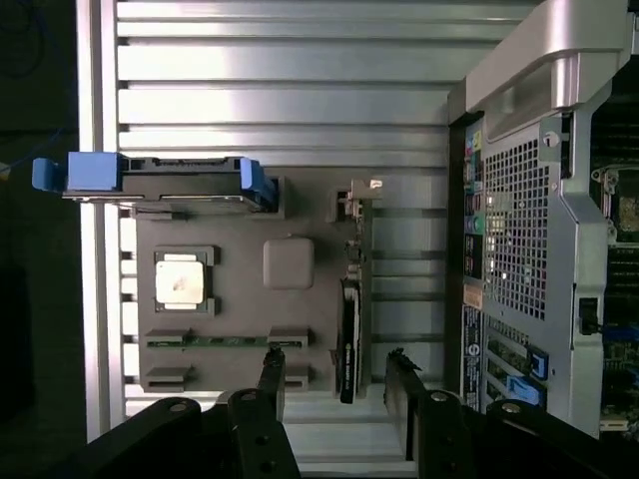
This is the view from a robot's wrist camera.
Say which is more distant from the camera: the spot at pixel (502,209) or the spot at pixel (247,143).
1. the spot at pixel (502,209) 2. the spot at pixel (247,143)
2. the spot at pixel (247,143)
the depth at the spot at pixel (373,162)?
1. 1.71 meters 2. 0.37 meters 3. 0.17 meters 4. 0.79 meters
2. 0.37 meters
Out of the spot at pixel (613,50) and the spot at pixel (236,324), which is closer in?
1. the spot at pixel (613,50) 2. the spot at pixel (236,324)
1. the spot at pixel (613,50)
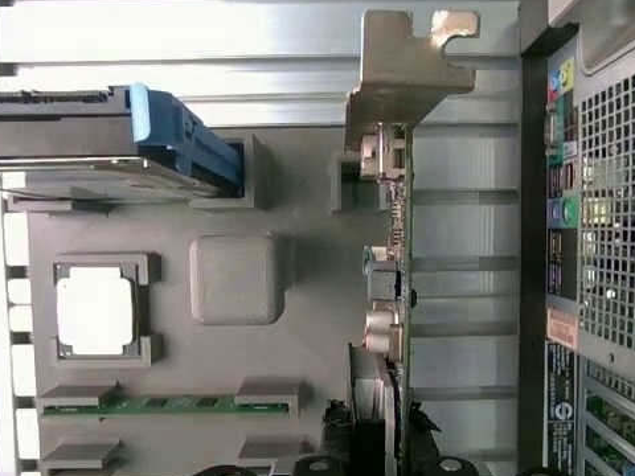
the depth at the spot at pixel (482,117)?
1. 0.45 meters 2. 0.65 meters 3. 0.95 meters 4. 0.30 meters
4. 0.30 meters
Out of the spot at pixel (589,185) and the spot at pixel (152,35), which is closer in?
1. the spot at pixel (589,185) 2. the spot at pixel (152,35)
1. the spot at pixel (589,185)
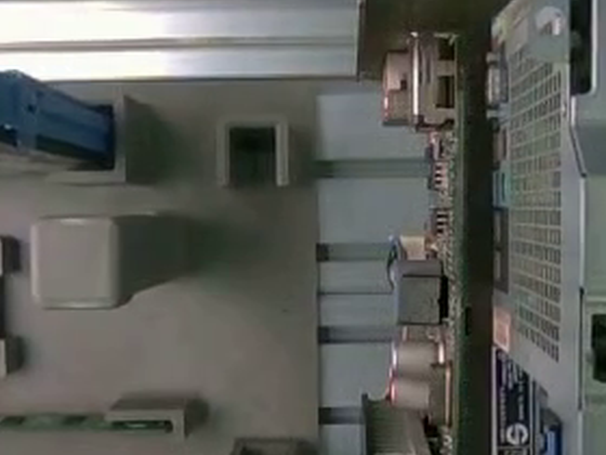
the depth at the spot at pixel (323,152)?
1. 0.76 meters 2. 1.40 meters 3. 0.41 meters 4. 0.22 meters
3. 0.41 meters
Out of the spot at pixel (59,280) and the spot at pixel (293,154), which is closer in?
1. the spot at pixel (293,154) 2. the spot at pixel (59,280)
2. the spot at pixel (59,280)
